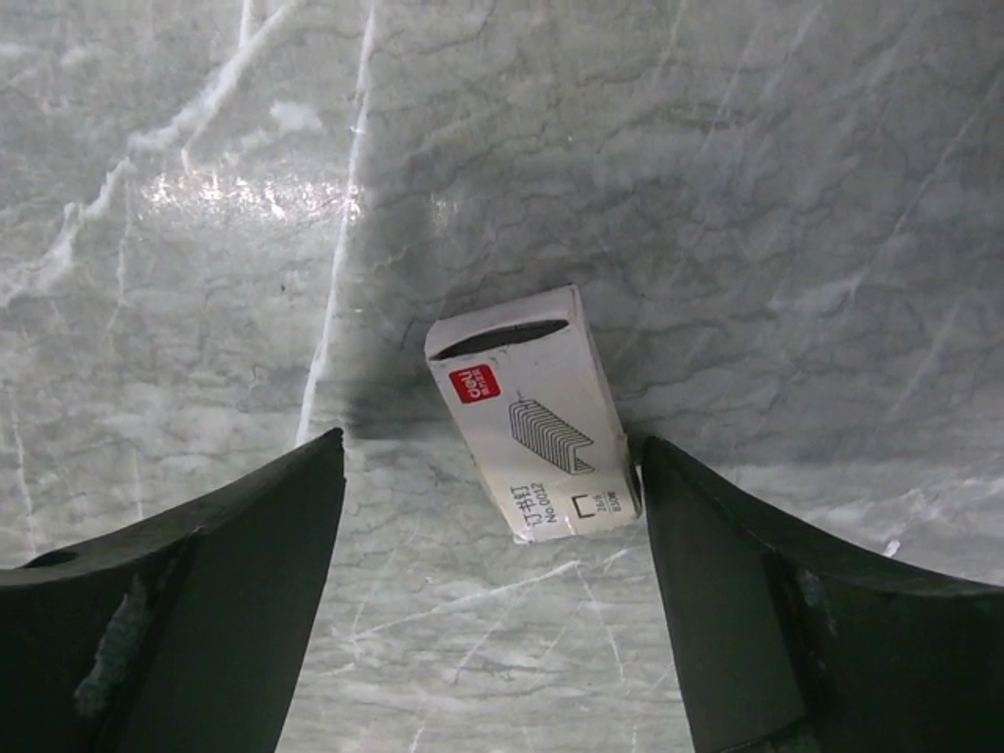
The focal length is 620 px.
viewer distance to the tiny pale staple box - 0.120 m.
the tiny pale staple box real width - 0.031 m.
